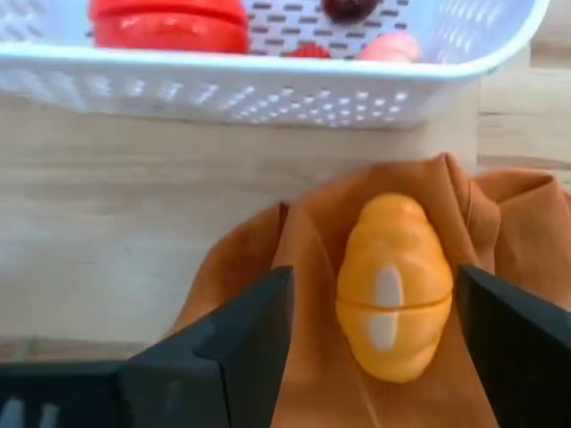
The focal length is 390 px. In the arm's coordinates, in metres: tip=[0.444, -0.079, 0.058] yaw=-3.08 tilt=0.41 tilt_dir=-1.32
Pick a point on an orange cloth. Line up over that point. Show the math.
Orange cloth: pixel (516, 227)
Spot straight below the gripper: (380, 270)
Offset right in the picture ≈ 0.055 m
Offset up in the picture ≈ 0.015 m
Picture right, in the arm's axes = (cos(yaw), sin(yaw)) = (cos(-3.08), sin(-3.08)) = (-0.998, -0.062)
Picture up, in the arm's axes = (-sin(yaw), cos(yaw)) = (0.062, -0.998)
Move = offset right × picture right + offset up × picture up = 0.055 × (-0.998, -0.062) + 0.015 × (0.062, -0.998) = (-0.054, -0.018) m
Goal = tip + move = (0.444, -0.079) + (-0.054, -0.018) = (0.390, -0.097) m
Distance to move = √((-0.054)² + (-0.018)²) = 0.057 m
Lined up before moving (within 0.02 m)? 0.057 ≥ 0.02, so no
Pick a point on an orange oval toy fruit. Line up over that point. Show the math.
Orange oval toy fruit: pixel (395, 275)
Spot straight below the gripper: (380, 270)
Offset right in the picture ≈ 0.005 m
Offset up in the picture ≈ -0.001 m
Picture right, in the arm's axes = (cos(yaw), sin(yaw)) = (cos(-3.08), sin(-3.08)) = (-0.998, -0.062)
Picture up, in the arm's axes = (-sin(yaw), cos(yaw)) = (0.062, -0.998)
Move = offset right × picture right + offset up × picture up = 0.005 × (-0.998, -0.062) + (-0.001) × (0.062, -0.998) = (-0.005, 0.001) m
Goal = tip + move = (0.444, -0.079) + (-0.005, 0.001) = (0.439, -0.078) m
Distance to move = √((-0.005)² + 0.001²) = 0.005 m
Lined up before moving (within 0.02 m)? 0.005 < 0.02, so yes
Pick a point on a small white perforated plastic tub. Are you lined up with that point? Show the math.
Small white perforated plastic tub: pixel (24, 49)
Spot straight below the gripper: (380, 270)
Offset right in the picture ≈ -0.085 m
Offset up in the picture ≈ 0.056 m
Picture right, in the arm's axes = (cos(yaw), sin(yaw)) = (cos(-3.08), sin(-3.08)) = (-0.998, -0.062)
Picture up, in the arm's axes = (-sin(yaw), cos(yaw)) = (0.062, -0.998)
Move = offset right × picture right + offset up × picture up = -0.085 × (-0.998, -0.062) + 0.056 × (0.062, -0.998) = (0.088, -0.051) m
Goal = tip + move = (0.444, -0.079) + (0.088, -0.051) = (0.532, -0.130) m
Distance to move = √(0.088² + (-0.051)²) = 0.102 m
Lined up (within 0.02 m)? 0.102 ≥ 0.02, so no
